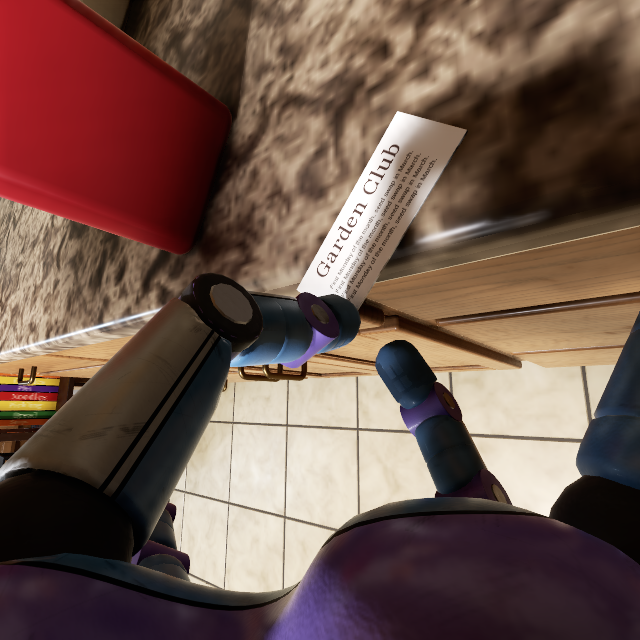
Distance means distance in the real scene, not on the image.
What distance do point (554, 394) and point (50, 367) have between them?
3.778ft

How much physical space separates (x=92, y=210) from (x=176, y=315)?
17.8 cm

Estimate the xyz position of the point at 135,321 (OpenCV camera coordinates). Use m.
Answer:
(-0.153, 0.001, 0.326)

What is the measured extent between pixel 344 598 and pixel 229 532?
1.715 m

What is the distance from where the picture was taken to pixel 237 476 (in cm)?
153.2

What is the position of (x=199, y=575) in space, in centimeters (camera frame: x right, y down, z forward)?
(-48.2, 102.3, 157.3)

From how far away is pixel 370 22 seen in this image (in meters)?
0.206

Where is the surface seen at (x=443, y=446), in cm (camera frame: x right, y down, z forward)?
(5.0, 5.1, 15.9)

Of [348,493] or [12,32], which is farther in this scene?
[348,493]

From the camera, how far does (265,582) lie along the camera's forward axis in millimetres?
1354

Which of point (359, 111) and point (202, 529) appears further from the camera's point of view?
point (202, 529)

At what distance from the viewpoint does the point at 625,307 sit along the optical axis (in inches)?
12.44

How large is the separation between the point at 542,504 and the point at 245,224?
0.971m

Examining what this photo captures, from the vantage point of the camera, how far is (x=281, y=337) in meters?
0.114

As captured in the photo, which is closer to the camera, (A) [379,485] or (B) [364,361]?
(B) [364,361]

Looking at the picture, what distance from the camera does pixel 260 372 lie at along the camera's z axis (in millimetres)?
977

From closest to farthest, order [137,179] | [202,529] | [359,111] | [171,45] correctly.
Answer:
[359,111] → [137,179] → [171,45] → [202,529]

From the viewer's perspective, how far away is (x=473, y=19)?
16.7 cm

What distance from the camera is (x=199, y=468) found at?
1689 mm

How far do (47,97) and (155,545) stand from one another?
0.216 meters

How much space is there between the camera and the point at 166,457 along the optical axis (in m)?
0.064

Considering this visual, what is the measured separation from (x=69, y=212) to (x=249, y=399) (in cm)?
140.2

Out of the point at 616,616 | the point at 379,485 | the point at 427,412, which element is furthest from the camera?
the point at 379,485
